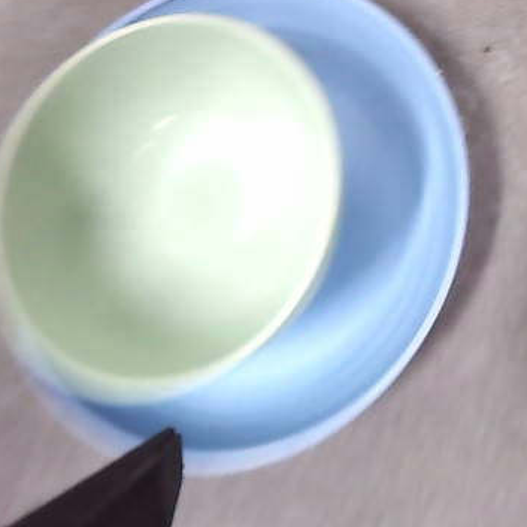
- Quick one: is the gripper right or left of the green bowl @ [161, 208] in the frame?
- right
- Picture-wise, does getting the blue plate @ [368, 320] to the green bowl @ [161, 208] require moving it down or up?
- up
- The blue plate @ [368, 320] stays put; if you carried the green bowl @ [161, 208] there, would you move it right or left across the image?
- right
